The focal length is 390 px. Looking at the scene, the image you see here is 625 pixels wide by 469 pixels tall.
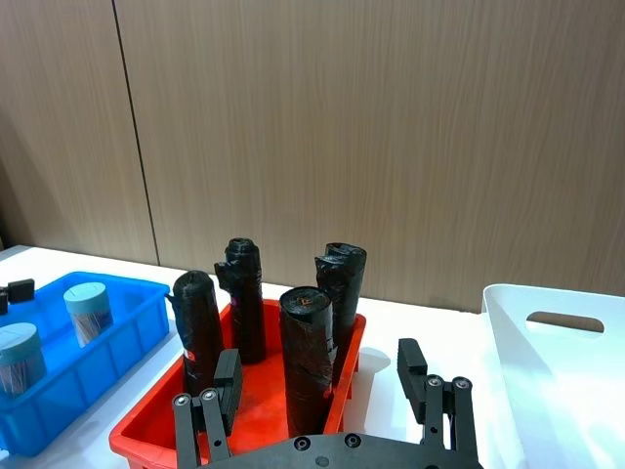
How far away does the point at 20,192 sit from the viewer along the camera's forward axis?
31.77 inches

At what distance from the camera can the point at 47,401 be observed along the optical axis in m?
0.380

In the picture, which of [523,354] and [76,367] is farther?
[523,354]

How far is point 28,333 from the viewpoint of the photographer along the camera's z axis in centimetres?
40.4

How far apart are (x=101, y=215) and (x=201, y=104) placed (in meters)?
0.332

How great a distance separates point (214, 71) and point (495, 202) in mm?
459

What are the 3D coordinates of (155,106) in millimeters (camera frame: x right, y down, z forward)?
(-259, -216, 640)

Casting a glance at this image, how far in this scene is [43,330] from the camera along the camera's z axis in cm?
54.0

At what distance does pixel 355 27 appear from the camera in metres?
0.508

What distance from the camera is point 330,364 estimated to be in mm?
337

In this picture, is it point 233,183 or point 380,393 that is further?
point 233,183

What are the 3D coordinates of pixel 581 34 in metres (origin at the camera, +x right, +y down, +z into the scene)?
(0.311, -0.230, 0.437)

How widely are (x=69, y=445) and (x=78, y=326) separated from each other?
0.510ft

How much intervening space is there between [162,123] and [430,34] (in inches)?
17.29

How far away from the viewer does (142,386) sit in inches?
18.22

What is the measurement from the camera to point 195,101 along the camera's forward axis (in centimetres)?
61.6

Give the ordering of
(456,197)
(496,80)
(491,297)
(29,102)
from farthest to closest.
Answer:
(29,102), (456,197), (496,80), (491,297)

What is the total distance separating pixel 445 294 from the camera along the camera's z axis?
1.989 feet

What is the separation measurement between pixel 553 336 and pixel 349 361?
0.249 metres

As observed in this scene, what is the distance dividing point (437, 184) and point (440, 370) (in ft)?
0.831

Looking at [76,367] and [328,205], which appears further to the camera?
[328,205]

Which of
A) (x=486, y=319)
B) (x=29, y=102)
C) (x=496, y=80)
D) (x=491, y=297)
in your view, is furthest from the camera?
(x=29, y=102)

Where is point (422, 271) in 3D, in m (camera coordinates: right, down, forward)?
(0.175, 0.057, 0.604)
